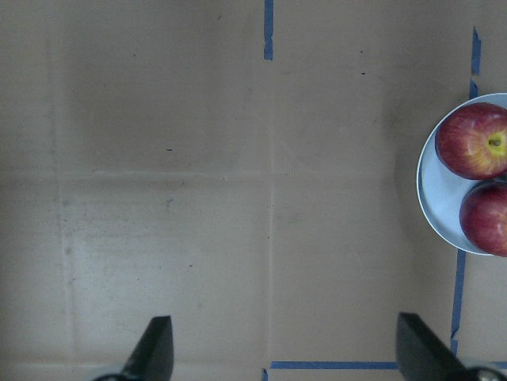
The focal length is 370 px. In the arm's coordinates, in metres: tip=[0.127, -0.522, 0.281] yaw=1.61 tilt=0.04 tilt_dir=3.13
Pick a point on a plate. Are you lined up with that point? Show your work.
Plate: at (442, 190)
Going straight down, the gripper lands at: (267, 226)
Offset right in the picture ~ 0.203 m
Offset up in the picture ~ 0.038 m
Picture right, in the arm's axes = (cos(yaw), sin(yaw)) = (cos(1.61), sin(1.61)) = (-0.039, 0.999)
Picture up, in the arm's axes = (-sin(yaw), cos(yaw)) = (-0.999, -0.039)
Move = offset right * picture right + offset up * picture up = 0.203 * (-0.039, 0.999) + 0.038 * (-0.999, -0.039) = (-0.046, 0.201) m
Goal = tip + move = (0.127, -0.522) + (-0.046, 0.201) = (0.081, -0.321) m
Length of the move = sqrt((-0.046)**2 + 0.201**2) = 0.206 m
Lined up (within 0.02 m)? 0.206 >= 0.02, so no
